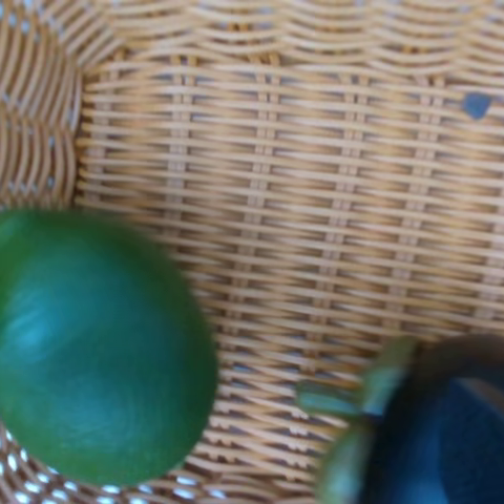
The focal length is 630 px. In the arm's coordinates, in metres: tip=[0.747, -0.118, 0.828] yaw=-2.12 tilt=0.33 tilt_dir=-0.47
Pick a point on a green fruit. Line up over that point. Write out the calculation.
Green fruit: pixel (92, 349)
Going straight down, the gripper lands at: (202, 376)
Gap right in the image ≈ -0.024 m
Gap up in the image ≈ 0.009 m
Image right, in the arm's axes = (cos(yaw), sin(yaw)) = (cos(-2.12), sin(-2.12)) = (-0.522, -0.853)
Image up, in the arm's axes = (-sin(yaw), cos(yaw)) = (0.853, -0.522)
Move = gap right * image right + gap up * image up = -0.024 * (-0.522, -0.853) + 0.009 * (0.853, -0.522) = (0.020, 0.016) m
Goal = tip + move = (0.747, -0.118) + (0.020, 0.016) = (0.767, -0.102) m
Length of the move = sqrt(0.020^2 + 0.016^2) = 0.026 m
Lined up before the move (within 0.02 m)? 0.026 >= 0.02, so no
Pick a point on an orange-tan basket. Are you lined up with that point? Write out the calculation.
Orange-tan basket: pixel (291, 142)
Going straight down, the gripper lands at: (202, 376)
Gap right in the image ≈ 0.028 m
Gap up in the image ≈ 0.061 m
Image right, in the arm's axes = (cos(yaw), sin(yaw)) = (cos(-2.12), sin(-2.12)) = (-0.522, -0.853)
Image up, in the arm's axes = (-sin(yaw), cos(yaw)) = (0.853, -0.522)
Move = gap right * image right + gap up * image up = 0.028 * (-0.522, -0.853) + 0.061 * (0.853, -0.522) = (0.037, -0.056) m
Goal = tip + move = (0.747, -0.118) + (0.037, -0.056) = (0.784, -0.174) m
Length of the move = sqrt(0.037^2 + (-0.056)^2) = 0.067 m
Lined up (within 0.02 m)? 0.067 >= 0.02, so no
